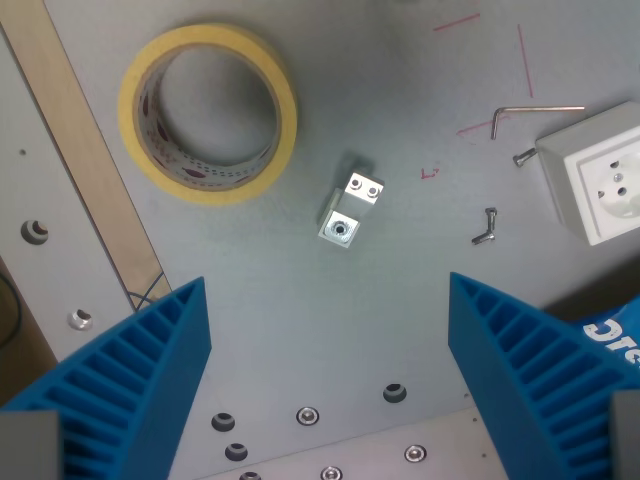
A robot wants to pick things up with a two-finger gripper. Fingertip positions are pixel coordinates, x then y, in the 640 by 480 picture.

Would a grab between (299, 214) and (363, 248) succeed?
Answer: Yes

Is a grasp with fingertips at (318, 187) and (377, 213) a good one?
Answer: Yes

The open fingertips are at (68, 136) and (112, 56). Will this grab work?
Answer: No

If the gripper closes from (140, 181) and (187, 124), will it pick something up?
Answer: Yes

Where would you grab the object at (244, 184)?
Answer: [[249, 140], [292, 177]]

